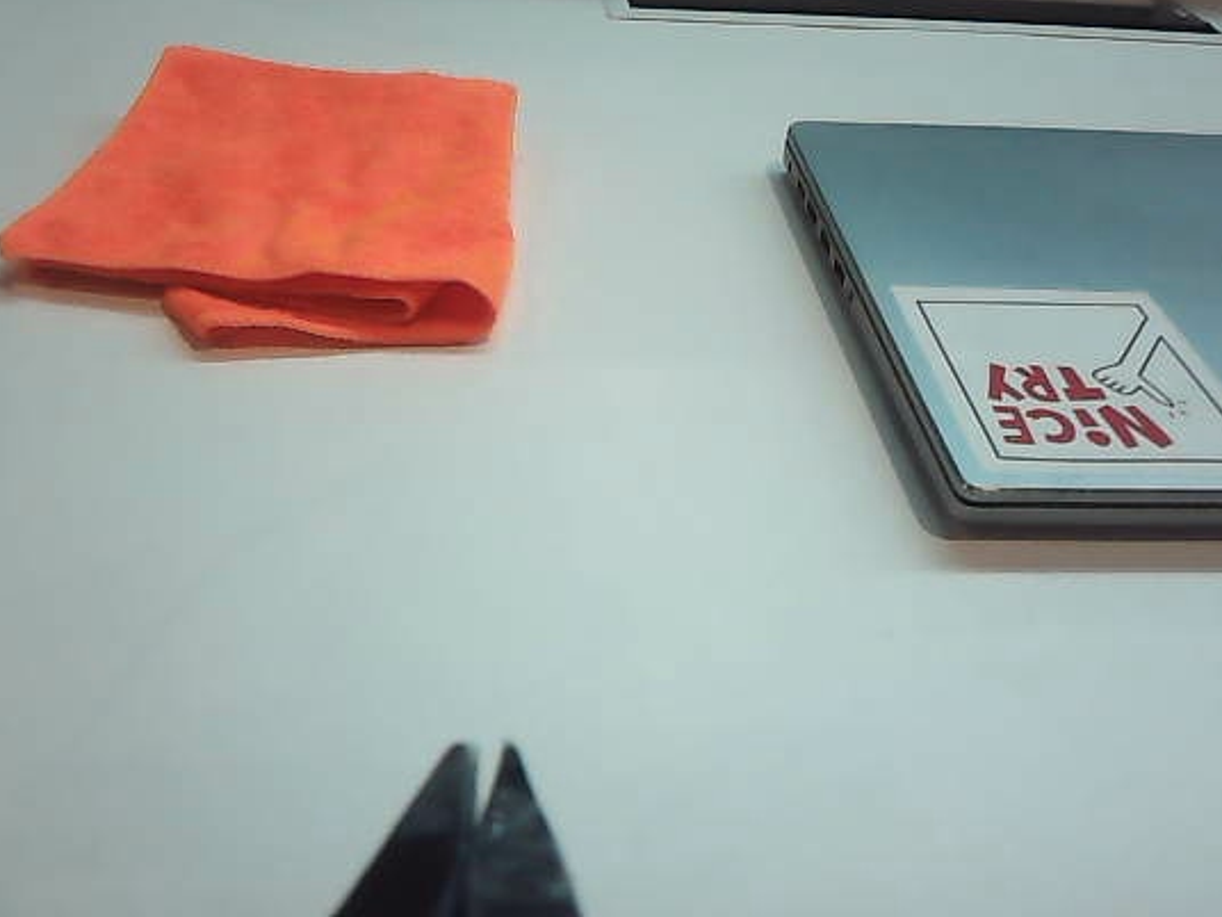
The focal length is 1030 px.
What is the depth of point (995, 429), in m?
0.295
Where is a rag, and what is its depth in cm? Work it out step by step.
Position in the image: (292, 224)
Endpoints: (61, 183), (515, 233)
Span in pixels = sqrt((515 - 61)^2 + (233 - 183)^2) = 457 px
Real span ≈ 16.5 cm
Depth = focal length * real span / span in pixels = 1030 * 16.5 / 457 = 37.2 cm
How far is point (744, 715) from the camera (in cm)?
23.9
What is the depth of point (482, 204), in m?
0.387
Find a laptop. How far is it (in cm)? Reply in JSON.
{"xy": [1068, 327], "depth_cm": 33.8}
